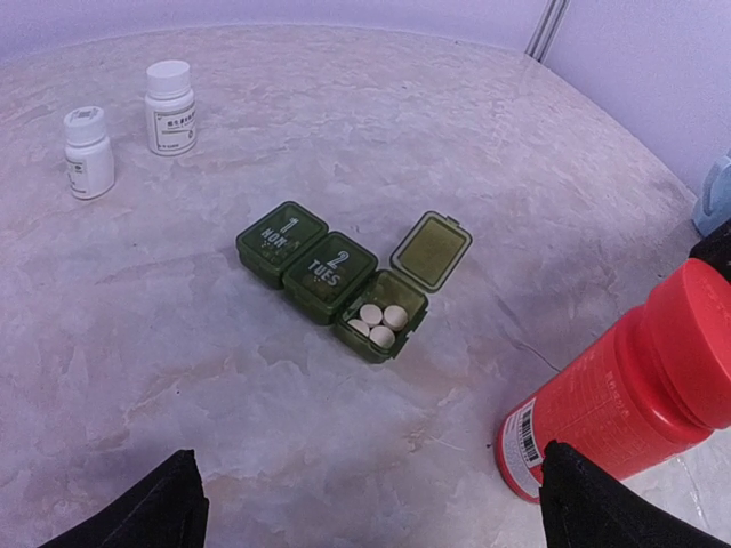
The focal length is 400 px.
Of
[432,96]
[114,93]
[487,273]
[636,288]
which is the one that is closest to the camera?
[487,273]

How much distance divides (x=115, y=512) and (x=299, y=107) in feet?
1.04

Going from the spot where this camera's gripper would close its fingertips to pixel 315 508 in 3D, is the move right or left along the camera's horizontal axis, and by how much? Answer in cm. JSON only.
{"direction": "left", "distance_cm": 2.0}

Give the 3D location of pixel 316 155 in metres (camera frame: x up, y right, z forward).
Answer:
(0.083, -0.035, 0.274)

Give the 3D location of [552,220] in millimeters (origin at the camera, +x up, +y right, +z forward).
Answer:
(42, 144, 290)

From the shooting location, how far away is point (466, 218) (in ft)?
0.87

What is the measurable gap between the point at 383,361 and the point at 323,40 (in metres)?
0.43

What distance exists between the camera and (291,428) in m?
0.15

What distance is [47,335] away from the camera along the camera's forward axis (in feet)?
0.48

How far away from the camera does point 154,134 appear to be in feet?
0.75

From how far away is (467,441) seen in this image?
16.4cm

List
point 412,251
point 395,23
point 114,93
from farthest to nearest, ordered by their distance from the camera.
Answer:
point 395,23 > point 114,93 > point 412,251

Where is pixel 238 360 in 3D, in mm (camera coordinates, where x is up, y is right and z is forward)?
(-37, -56, 166)

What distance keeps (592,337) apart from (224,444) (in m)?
0.21

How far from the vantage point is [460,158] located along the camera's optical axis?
0.32 metres

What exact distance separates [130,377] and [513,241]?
0.784 feet

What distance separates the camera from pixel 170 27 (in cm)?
43.1

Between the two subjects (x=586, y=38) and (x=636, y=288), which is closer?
(x=636, y=288)

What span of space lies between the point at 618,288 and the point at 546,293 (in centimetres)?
7.7

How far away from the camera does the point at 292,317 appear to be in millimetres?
186

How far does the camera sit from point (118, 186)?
0.706ft

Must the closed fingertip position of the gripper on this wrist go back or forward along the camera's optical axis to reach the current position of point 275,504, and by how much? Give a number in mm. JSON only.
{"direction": "forward", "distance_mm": 37}

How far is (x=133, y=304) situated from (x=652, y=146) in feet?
2.49

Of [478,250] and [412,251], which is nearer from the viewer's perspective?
[412,251]

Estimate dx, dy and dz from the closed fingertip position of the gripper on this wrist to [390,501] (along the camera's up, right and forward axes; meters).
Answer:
(-0.038, 0.008, 0.046)

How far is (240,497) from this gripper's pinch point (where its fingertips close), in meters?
0.07

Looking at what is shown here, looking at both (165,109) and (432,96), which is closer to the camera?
(165,109)
